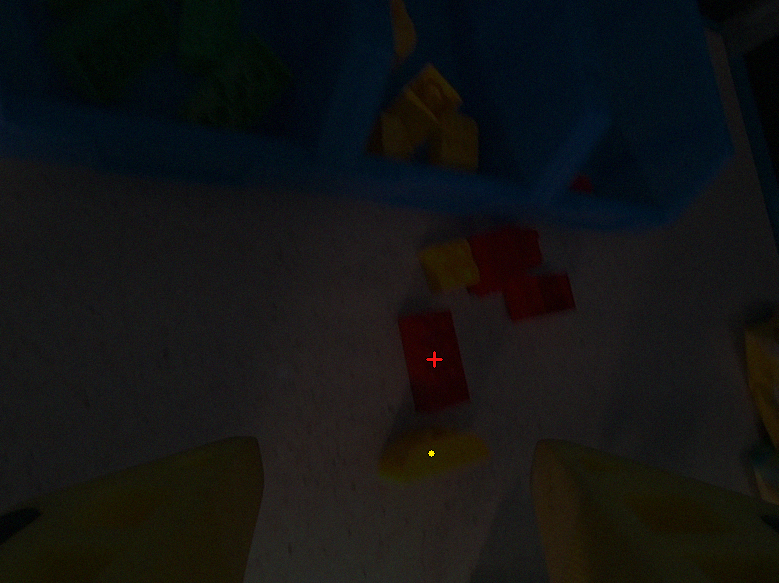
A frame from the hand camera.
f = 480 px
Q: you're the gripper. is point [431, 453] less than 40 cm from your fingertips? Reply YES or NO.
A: YES
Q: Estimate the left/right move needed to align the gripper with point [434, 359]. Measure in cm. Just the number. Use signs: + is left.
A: -2.4
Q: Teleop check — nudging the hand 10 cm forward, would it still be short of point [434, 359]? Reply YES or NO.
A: YES
